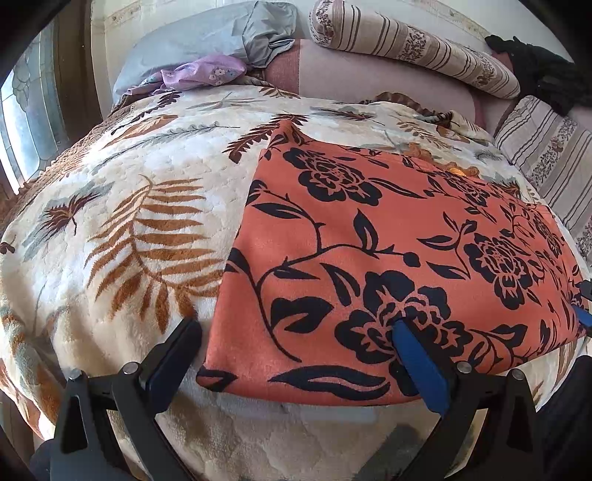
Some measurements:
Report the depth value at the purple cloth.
It's 0.395 m away.
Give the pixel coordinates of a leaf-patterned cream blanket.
(141, 229)
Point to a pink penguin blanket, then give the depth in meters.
I can't answer that: there isn't a pink penguin blanket in the photo.
